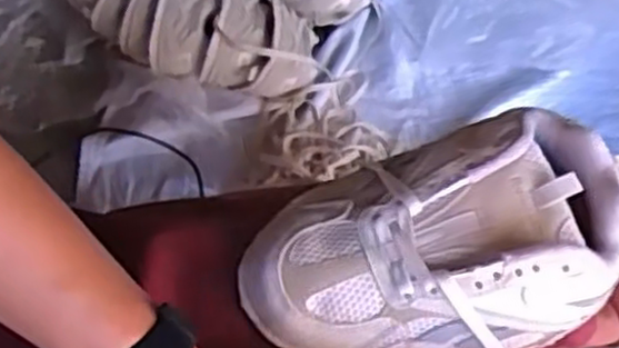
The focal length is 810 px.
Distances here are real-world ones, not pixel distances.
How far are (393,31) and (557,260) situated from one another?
64.2cm

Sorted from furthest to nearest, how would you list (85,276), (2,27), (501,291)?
(2,27), (501,291), (85,276)

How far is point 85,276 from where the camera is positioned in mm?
360

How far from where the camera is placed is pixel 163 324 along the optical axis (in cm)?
37.0

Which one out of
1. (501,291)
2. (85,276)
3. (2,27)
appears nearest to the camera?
(85,276)

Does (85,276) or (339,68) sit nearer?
(85,276)

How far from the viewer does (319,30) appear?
3.251ft

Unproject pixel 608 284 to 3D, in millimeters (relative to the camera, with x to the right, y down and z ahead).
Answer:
(156, 57, 435)

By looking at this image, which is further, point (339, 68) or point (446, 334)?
point (339, 68)

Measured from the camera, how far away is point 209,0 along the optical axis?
0.903 meters

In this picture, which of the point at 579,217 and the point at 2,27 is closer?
the point at 579,217

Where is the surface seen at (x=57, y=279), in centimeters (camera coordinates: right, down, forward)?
(-11.1, 4.6, 35.3)

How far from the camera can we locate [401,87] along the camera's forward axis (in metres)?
1.006

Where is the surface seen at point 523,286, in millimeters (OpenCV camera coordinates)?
(110, 57, 425)

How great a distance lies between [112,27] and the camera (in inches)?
37.27

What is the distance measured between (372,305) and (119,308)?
5.61 inches

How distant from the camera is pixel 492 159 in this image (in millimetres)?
440

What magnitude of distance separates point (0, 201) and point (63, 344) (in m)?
0.069

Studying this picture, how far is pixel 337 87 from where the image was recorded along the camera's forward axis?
983 millimetres

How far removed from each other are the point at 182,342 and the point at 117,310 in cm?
3.3

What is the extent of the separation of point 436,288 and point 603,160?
0.384 ft

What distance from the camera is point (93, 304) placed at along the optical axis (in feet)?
1.175

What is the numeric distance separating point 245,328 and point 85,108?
1.952ft
